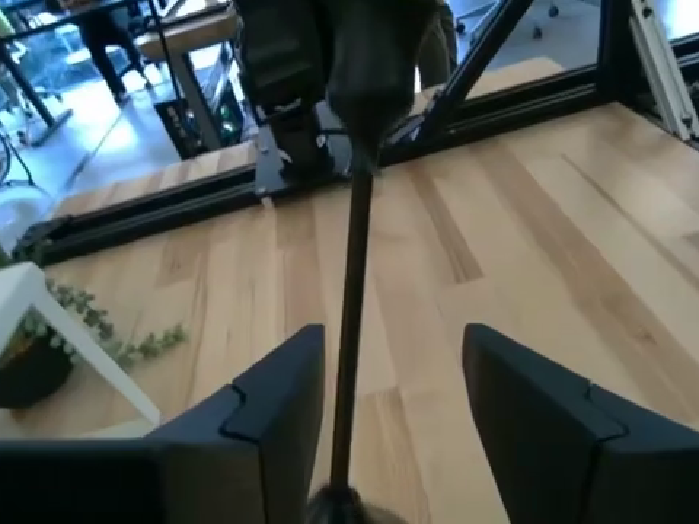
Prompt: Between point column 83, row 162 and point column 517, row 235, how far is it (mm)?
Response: Approximately 3490 millimeters.

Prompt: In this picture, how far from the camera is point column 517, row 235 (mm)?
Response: 409 millimeters or so.

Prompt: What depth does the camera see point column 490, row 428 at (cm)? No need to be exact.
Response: Its depth is about 9 centimeters.

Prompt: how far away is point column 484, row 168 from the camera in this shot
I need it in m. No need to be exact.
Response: 0.50 meters from the camera.

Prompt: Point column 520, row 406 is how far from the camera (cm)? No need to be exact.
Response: Its depth is about 8 centimeters.

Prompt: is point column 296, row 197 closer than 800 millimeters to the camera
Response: yes

